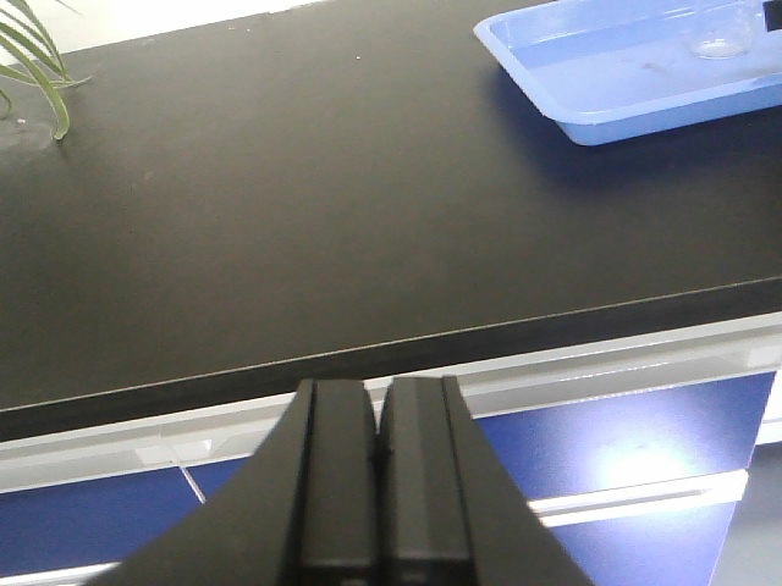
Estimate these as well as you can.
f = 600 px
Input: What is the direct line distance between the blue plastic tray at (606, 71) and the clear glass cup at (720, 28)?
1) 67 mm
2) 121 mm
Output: 2) 121 mm
